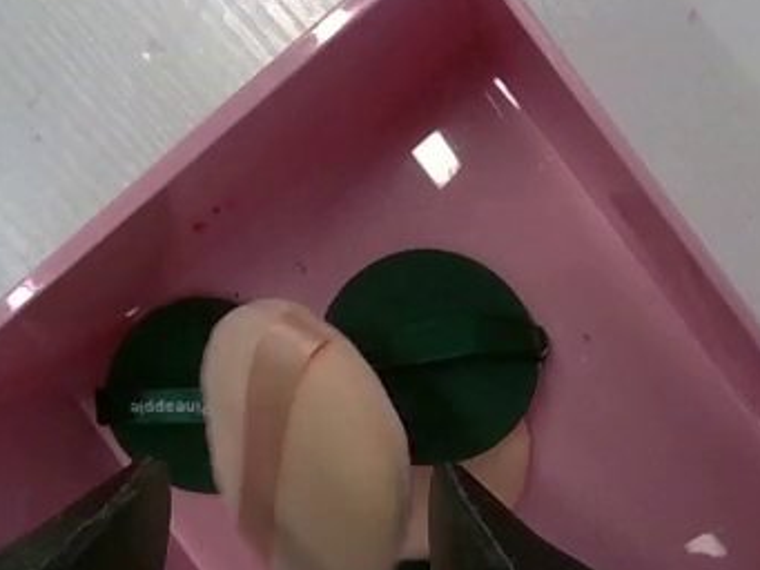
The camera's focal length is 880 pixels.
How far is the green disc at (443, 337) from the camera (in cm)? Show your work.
True size: about 5.0 cm
Endpoints: (393, 254), (503, 437)
Apparent size = sqrt((503 - 393)^2 + (437 - 254)^2) = 214 px
Distance from the camera = focal length * true size / apparent size = 880 * 5.0 / 214 = 20.6 cm
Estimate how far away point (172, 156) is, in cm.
15.3
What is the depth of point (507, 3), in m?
0.142
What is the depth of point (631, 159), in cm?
14.3
